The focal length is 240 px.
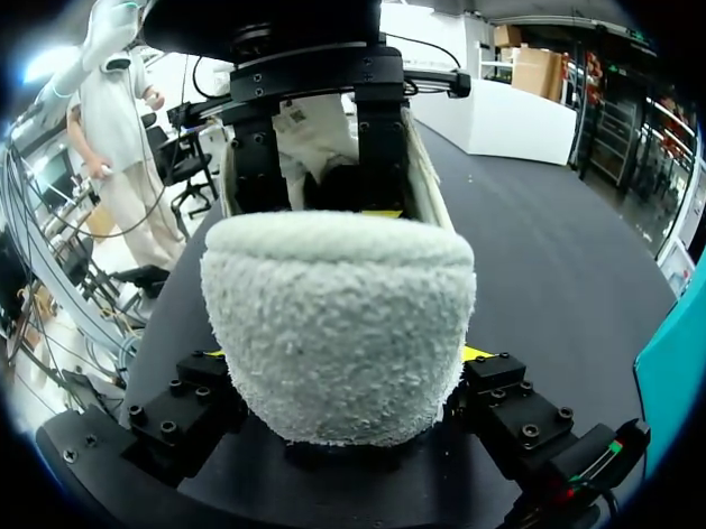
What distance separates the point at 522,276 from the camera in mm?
158

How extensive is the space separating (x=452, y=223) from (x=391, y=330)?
7.61 inches

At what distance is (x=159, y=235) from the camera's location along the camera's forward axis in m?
0.918

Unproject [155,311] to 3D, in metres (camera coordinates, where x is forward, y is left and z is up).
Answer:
(0.155, 0.176, -0.043)

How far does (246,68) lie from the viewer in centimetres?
7.2

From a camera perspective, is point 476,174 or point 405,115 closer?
point 405,115

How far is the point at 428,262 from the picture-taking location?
4.5 cm

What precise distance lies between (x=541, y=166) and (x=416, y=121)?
351 millimetres

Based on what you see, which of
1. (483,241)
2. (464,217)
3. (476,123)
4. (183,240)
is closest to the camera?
(483,241)

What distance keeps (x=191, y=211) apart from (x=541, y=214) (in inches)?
92.28

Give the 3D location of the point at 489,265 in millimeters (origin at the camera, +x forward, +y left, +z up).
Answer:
(170, -111, -1)

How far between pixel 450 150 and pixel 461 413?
1.366 feet

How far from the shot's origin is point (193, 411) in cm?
4.6

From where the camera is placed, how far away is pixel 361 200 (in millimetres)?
111

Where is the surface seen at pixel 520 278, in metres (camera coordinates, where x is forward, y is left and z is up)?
(0.157, -0.134, -0.012)

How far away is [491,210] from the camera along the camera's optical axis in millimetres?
225

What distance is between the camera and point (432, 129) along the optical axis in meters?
0.479

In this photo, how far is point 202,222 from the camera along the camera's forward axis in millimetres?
249

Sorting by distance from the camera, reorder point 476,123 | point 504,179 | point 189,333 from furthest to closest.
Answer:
point 476,123
point 504,179
point 189,333

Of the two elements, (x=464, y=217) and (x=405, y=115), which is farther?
(x=464, y=217)

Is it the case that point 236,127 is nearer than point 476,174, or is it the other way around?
point 236,127

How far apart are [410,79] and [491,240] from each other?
0.159 metres

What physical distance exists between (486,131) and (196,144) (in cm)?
194.0
